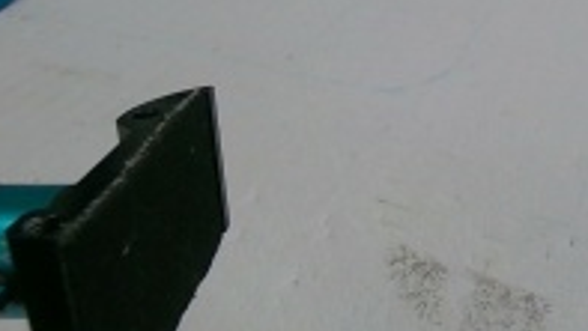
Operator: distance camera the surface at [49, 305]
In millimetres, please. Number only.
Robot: 70
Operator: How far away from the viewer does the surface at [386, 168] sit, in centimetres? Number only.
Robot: 23.8
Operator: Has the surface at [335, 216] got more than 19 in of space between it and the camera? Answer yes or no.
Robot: No
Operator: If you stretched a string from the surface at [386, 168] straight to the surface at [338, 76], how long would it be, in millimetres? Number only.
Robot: 70
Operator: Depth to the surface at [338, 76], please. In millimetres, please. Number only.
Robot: 293
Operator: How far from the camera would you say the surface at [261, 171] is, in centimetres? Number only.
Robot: 24.6
